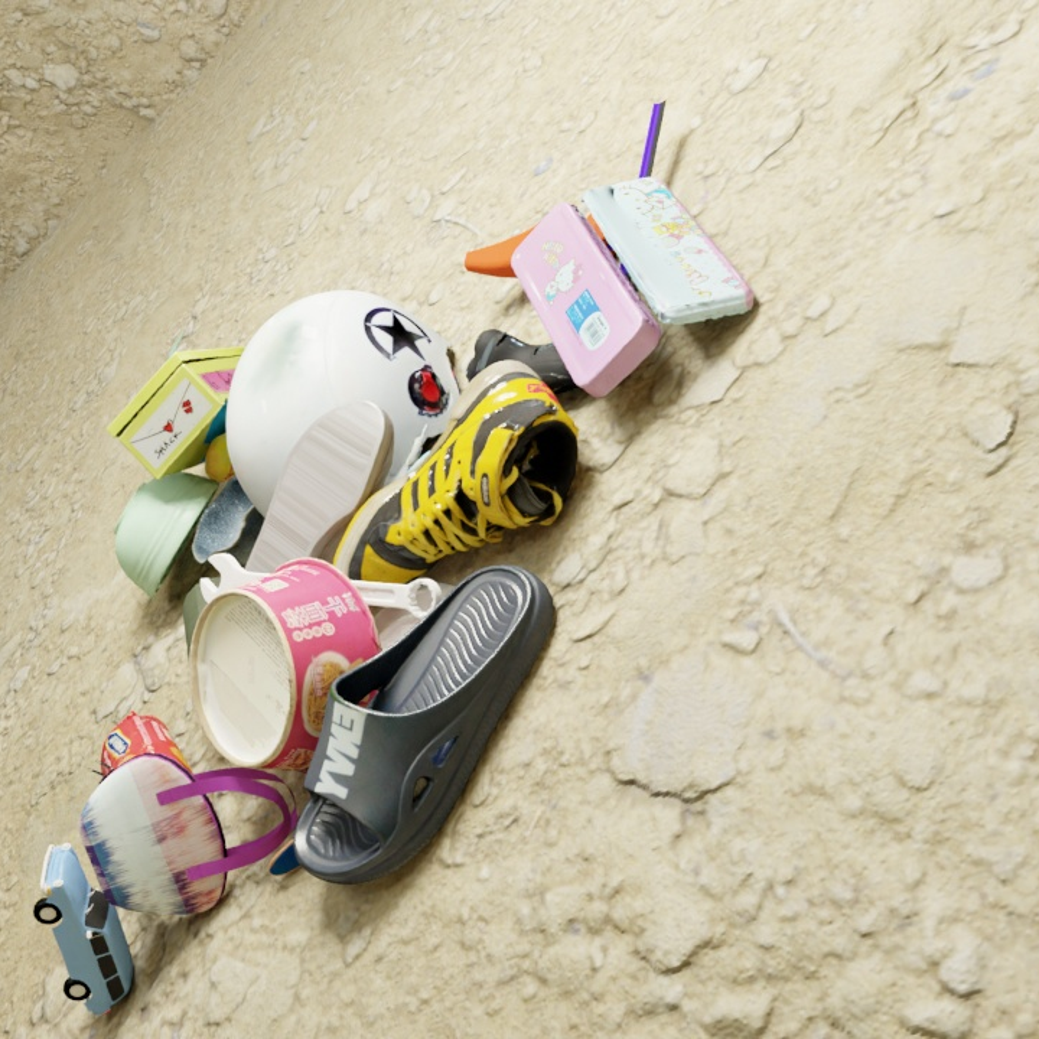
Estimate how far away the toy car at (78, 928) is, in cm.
109.1
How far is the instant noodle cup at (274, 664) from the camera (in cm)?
103.9
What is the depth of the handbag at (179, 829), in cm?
106.4
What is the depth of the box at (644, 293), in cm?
104.2
